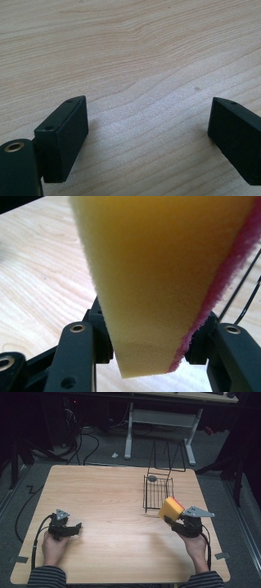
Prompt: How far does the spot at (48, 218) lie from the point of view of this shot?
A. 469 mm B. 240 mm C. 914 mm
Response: A

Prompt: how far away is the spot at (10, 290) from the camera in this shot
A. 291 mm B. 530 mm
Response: A

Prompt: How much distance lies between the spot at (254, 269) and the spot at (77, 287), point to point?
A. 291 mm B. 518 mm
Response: A

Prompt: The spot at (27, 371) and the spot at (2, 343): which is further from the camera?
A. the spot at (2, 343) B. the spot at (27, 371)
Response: A

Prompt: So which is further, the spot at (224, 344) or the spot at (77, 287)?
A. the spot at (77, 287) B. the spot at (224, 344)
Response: A

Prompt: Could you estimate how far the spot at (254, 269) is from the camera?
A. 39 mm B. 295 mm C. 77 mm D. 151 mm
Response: B

